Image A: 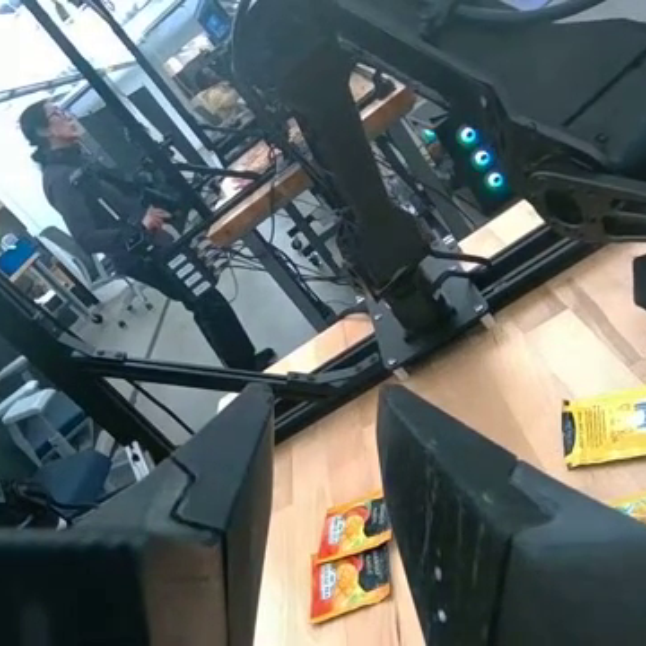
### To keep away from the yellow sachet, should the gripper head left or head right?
Left

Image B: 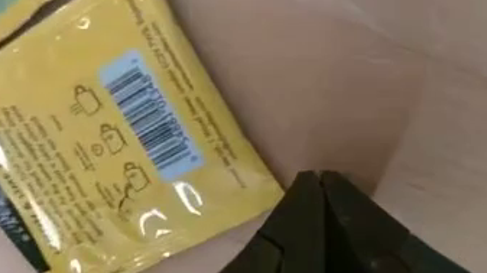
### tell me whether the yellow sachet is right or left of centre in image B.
Left

